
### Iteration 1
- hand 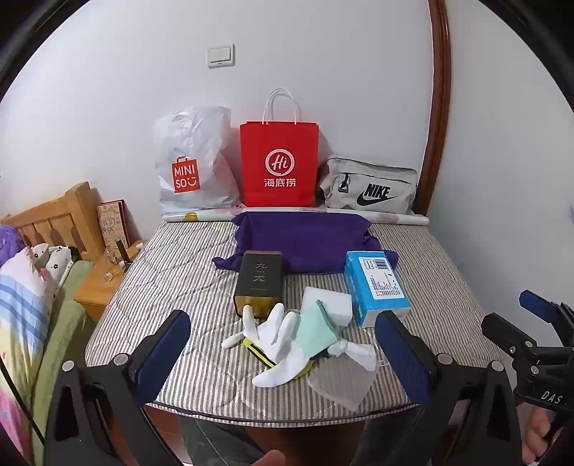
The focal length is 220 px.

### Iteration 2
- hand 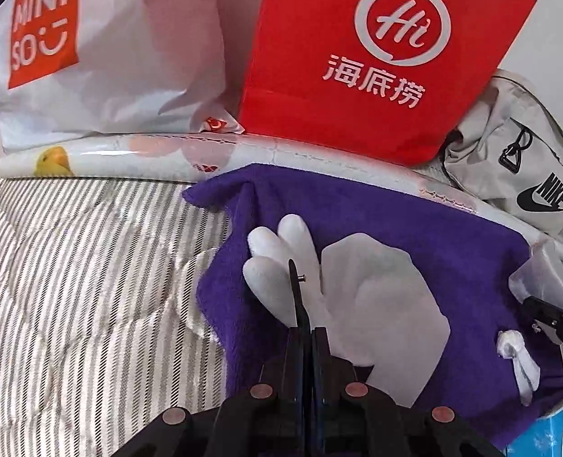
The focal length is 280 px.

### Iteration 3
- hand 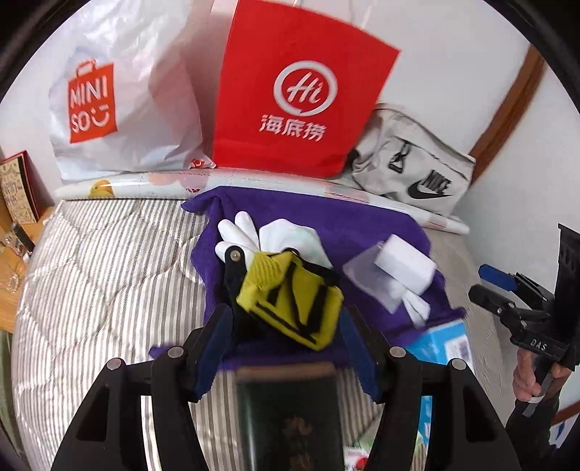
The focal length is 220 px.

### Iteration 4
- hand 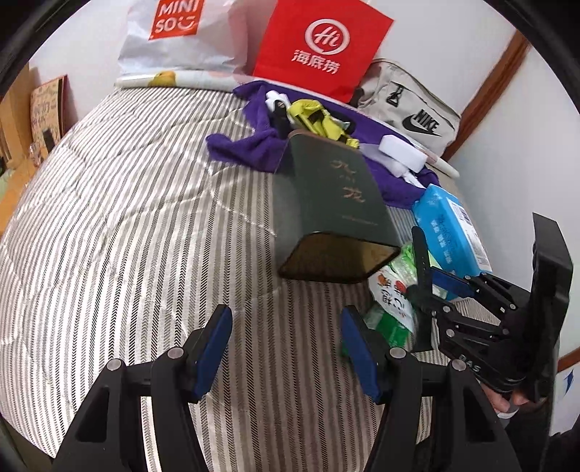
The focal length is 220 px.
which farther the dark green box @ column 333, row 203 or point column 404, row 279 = point column 404, row 279
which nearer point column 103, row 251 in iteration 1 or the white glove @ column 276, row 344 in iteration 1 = white glove @ column 276, row 344 in iteration 1
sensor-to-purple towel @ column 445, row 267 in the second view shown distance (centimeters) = 22.3
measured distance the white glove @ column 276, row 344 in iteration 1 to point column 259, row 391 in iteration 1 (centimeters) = 8.0
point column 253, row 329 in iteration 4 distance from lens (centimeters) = 14.6
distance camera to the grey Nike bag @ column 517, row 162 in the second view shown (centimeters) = 24.9
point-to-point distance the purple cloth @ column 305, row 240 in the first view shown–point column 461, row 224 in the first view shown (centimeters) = 58.7
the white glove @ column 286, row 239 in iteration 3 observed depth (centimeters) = 24.0
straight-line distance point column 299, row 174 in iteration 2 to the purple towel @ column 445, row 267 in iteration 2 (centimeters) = 15.8
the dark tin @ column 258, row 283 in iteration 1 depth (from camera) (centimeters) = 36.8
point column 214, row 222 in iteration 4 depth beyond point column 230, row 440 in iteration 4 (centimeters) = 7.7
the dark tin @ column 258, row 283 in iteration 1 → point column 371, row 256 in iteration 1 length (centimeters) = 24.2
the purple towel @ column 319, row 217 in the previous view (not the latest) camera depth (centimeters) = 30.8
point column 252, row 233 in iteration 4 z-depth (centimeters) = 18.6
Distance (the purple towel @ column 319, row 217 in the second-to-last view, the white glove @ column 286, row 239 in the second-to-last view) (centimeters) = 8.9
